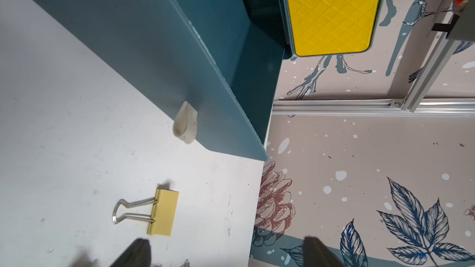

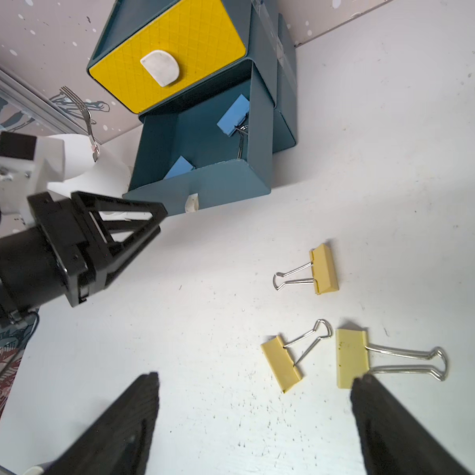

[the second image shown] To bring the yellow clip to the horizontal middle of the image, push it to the left.
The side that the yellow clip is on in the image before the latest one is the left.
